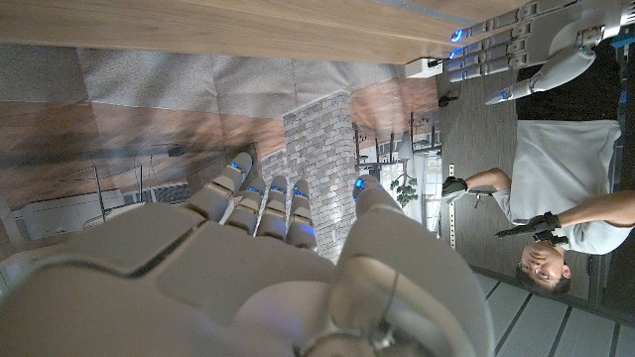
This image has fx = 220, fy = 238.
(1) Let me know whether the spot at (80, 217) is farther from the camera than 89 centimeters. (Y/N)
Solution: N
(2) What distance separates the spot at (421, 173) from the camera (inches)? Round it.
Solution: 41 inches
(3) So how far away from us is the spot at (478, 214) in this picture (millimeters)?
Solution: 1890 millimeters
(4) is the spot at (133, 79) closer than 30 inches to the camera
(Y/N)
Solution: Y
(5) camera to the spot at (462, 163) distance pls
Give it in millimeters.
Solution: 1873 millimeters
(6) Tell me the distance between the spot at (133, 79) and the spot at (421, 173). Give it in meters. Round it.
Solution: 1.07 meters
